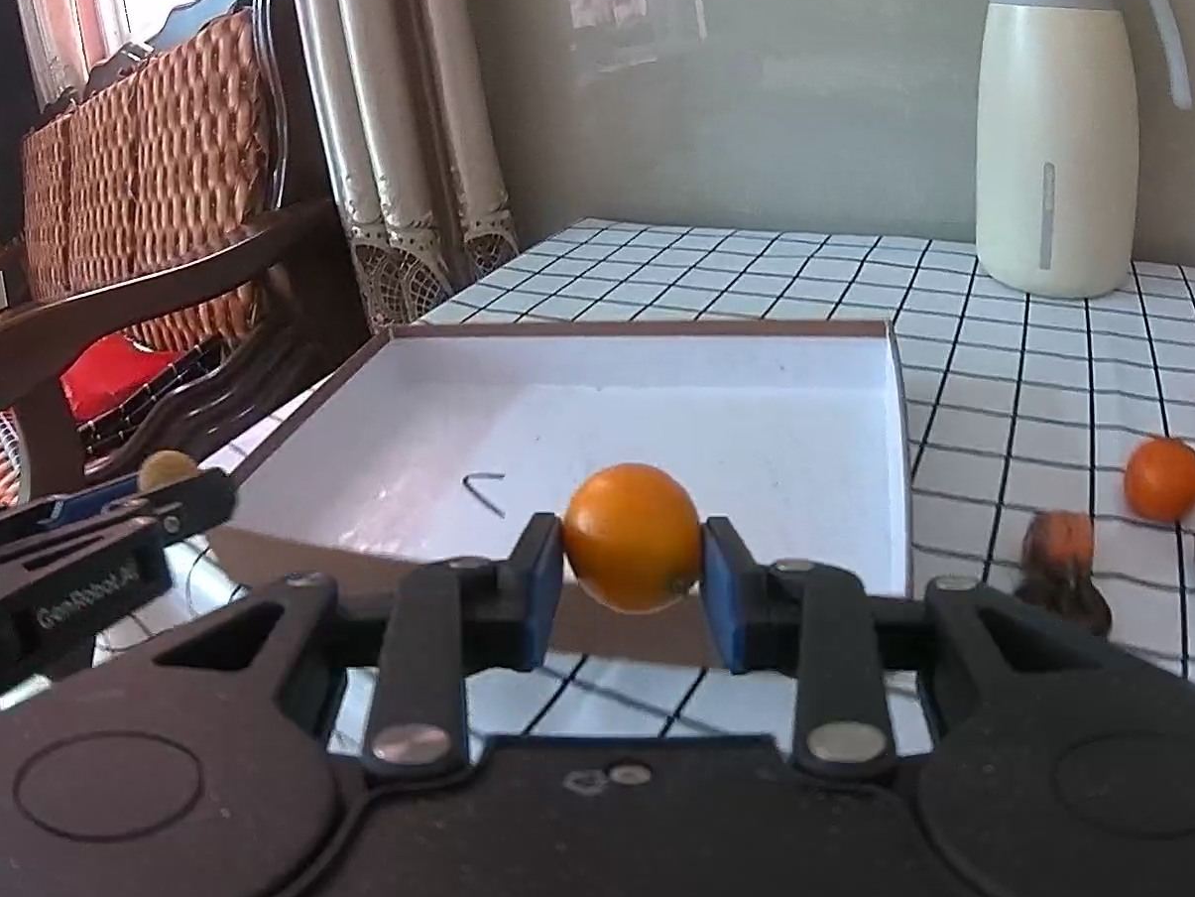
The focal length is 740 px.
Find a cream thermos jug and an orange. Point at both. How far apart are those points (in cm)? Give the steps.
Cream thermos jug: pixel (1059, 129), depth ≈ 43.2 cm
Orange: pixel (630, 527), depth ≈ 13.4 cm
Offset in the image plane ≈ 35.0 cm
Depth offset = 43.2 - 13.4 = 29.8 cm
Straight-line distance = √(offset in the image plane² + depth offset²) = √(35.0² + 29.8²) = 46.0 cm
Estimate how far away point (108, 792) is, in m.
0.041
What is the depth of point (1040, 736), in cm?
5.2
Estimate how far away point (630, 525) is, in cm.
13.4
